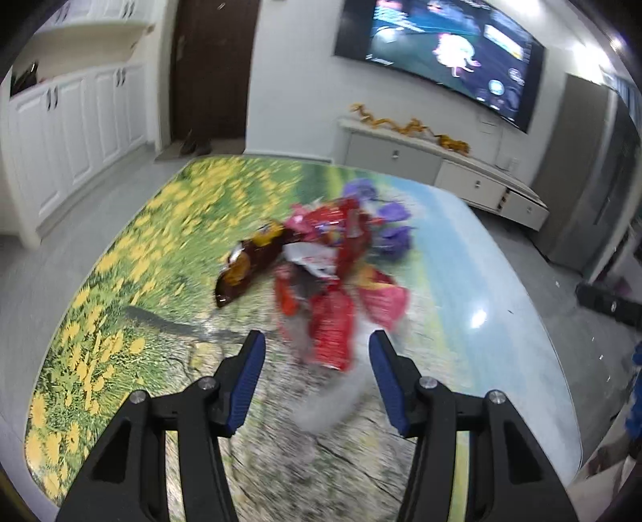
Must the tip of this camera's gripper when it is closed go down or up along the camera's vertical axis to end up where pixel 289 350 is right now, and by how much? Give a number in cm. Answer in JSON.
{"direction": "down", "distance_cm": 2.5}

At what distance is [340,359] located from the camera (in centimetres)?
15.3

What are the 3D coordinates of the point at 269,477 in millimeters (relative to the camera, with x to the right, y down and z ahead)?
(-30, 126, 108)

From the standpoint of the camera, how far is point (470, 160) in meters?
1.299

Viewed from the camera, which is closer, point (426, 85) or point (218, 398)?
point (218, 398)

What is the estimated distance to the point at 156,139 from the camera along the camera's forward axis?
1.704 metres

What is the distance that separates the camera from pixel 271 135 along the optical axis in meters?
1.441

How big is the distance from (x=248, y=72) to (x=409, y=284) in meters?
2.199

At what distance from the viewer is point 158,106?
58.64 inches

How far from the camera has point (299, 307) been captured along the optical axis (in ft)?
0.605

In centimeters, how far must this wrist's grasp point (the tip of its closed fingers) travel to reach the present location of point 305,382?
5.4

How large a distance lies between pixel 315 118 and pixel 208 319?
5.034ft

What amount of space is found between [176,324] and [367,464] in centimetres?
17.8

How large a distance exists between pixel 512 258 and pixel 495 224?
1.470ft

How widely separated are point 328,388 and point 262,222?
0.671ft

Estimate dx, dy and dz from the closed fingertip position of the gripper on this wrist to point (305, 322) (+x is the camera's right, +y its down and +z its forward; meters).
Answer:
(-0.009, 0.003, 0.049)

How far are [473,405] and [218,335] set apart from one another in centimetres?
17.3

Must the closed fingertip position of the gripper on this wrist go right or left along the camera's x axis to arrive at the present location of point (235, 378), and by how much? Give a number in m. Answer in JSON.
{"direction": "left", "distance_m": 0.030}

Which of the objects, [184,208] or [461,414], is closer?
[461,414]

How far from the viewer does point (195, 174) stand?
1.224 ft

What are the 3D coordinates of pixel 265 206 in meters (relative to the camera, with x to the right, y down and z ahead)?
(-0.070, -0.085, 0.316)

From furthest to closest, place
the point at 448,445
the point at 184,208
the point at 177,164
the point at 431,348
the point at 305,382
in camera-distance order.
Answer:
the point at 177,164, the point at 184,208, the point at 431,348, the point at 305,382, the point at 448,445

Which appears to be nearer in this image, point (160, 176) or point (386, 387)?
point (386, 387)

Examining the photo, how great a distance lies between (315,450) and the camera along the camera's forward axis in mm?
125

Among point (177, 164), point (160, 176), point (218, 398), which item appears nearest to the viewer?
point (218, 398)

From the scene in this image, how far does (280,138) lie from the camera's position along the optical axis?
57.19 inches

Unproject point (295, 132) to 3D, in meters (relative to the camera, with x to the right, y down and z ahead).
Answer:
(-0.147, -0.897, 1.420)
